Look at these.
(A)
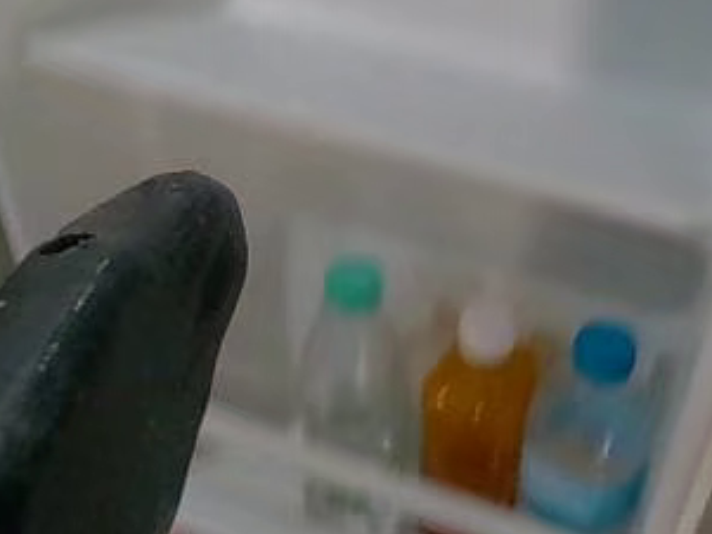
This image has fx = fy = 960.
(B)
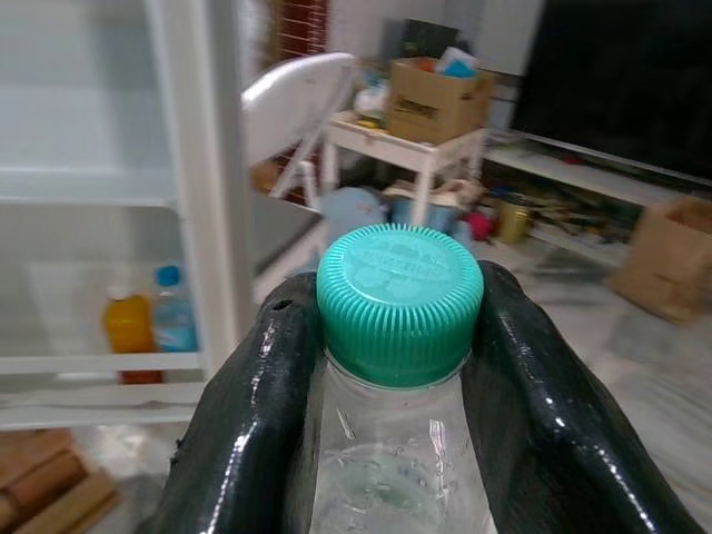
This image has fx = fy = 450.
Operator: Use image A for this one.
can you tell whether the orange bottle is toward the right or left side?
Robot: right
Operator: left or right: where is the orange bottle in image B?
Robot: left
